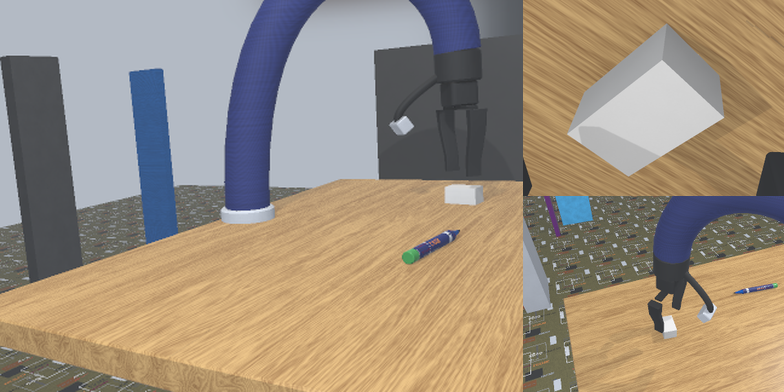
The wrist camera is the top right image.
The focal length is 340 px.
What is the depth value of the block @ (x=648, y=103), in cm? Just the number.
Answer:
12.6
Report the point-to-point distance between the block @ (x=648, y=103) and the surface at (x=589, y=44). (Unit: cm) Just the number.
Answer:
4.0
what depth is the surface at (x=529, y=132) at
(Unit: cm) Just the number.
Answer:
18.0
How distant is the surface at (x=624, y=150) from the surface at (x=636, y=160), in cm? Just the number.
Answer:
0.7
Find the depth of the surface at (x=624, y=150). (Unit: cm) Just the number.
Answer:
14.2
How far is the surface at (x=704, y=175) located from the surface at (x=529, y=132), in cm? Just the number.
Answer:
9.5
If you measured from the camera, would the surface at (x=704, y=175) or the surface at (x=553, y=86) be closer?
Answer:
surface at (x=553, y=86)
